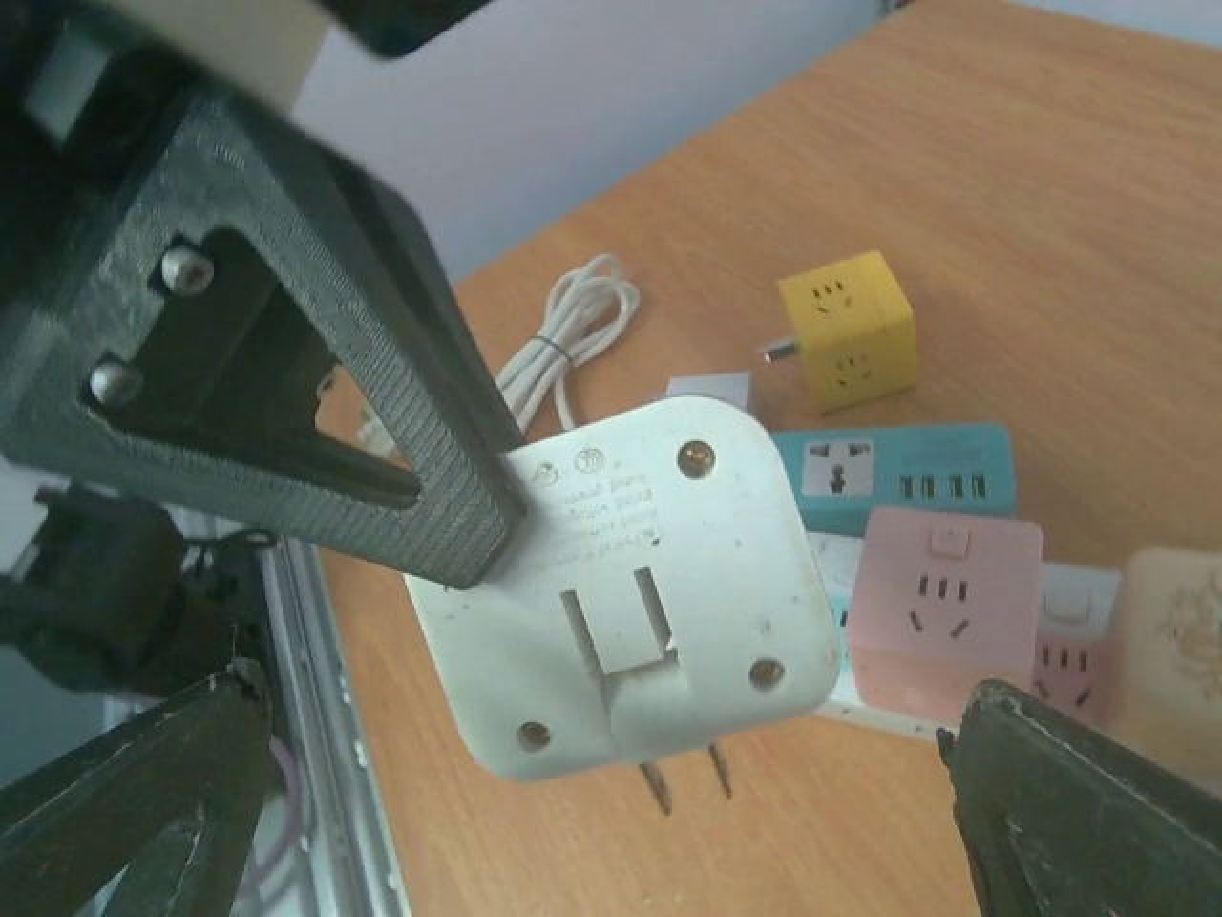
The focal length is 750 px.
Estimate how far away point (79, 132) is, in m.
0.102
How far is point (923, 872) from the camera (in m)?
0.286
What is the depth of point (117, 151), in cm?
10.6
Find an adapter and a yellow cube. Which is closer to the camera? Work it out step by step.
Adapter: pixel (640, 583), depth: about 11.9 cm
Yellow cube: pixel (844, 331), depth: about 38.7 cm
Comparison: 11.9 < 38.7
Answer: adapter
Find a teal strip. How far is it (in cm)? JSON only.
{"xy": [898, 469], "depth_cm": 36.1}
